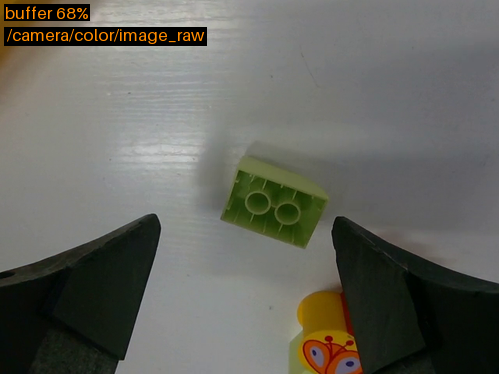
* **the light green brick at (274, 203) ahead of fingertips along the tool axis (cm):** 1.1
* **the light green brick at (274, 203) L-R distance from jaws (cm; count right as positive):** 1.5
